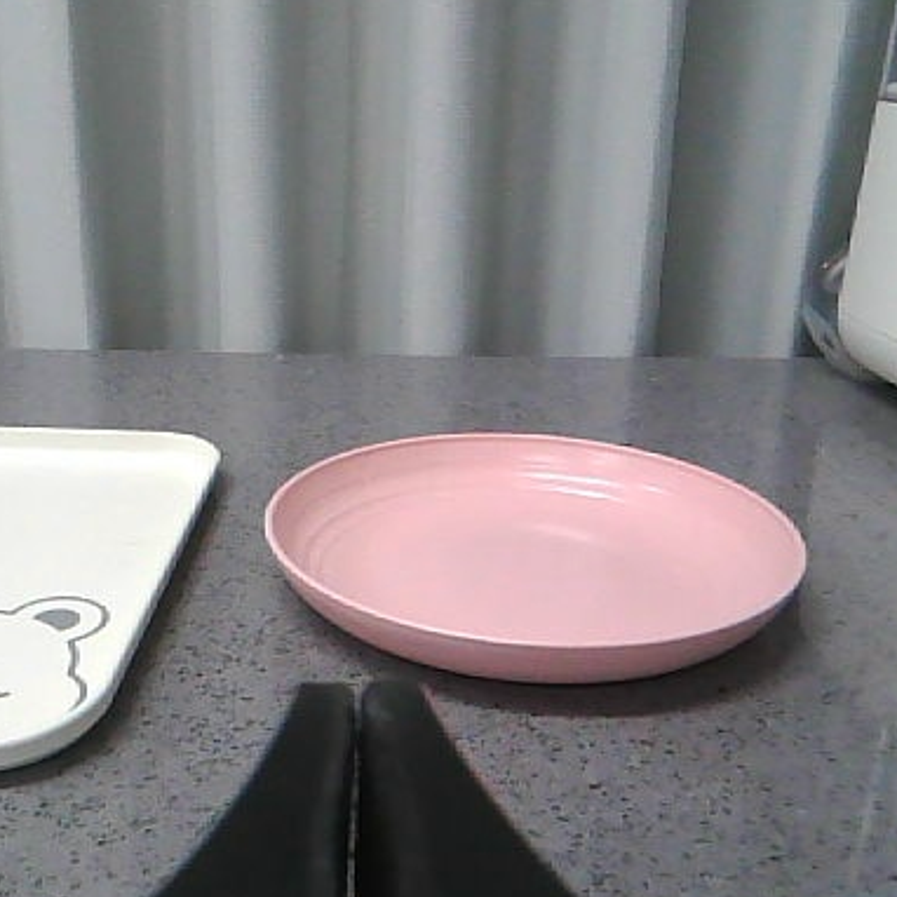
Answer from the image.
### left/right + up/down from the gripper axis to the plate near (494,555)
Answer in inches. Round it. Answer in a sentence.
The sideways and vertical offset from the gripper's axis to the plate near (494,555) is 2 in right and 5 in down.

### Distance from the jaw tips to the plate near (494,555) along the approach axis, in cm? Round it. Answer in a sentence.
For the fingertips to be even with the plate near (494,555), the arm must advance 31 cm.

